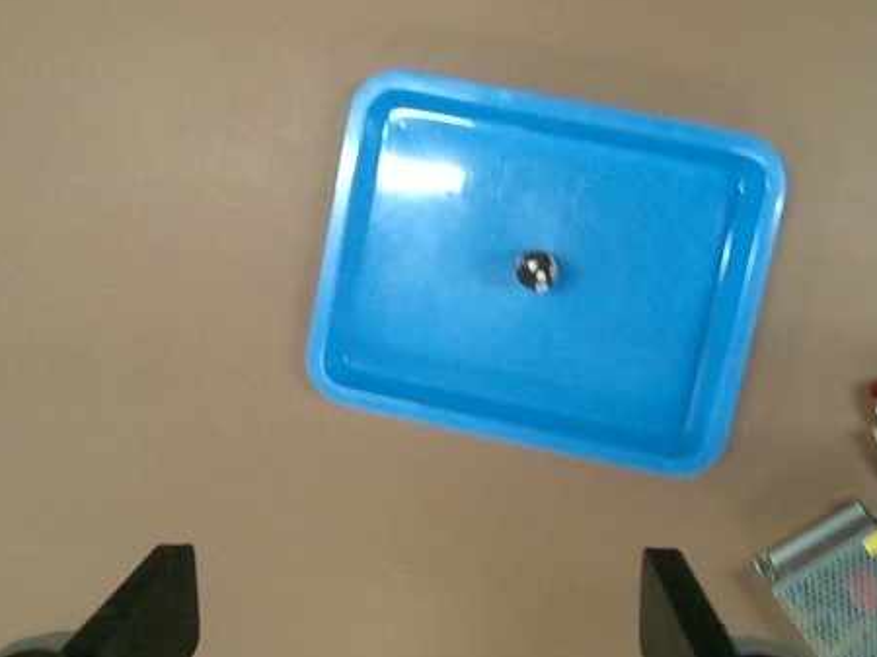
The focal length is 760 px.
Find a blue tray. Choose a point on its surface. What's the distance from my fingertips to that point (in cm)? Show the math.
Where the fingertips would meet: pixel (418, 590), depth ≈ 16.4 cm
Blue tray: pixel (612, 365), depth ≈ 61.0 cm
Ahead = object depth - fingertip depth = 61.0 - 16.4 = 44.6 cm
Right of the fingertips ≈ 12.9 cm
Down from the fingertips ≈ -1.3 cm
Total distance = sqrt(ahead^2 + right^2 + down^2) = sqrt(44.6^2 + 12.9^2 + (-1.3)^2) = 46.4 cm
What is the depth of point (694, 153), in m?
0.573
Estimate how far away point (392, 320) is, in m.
0.620
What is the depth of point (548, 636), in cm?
63.6
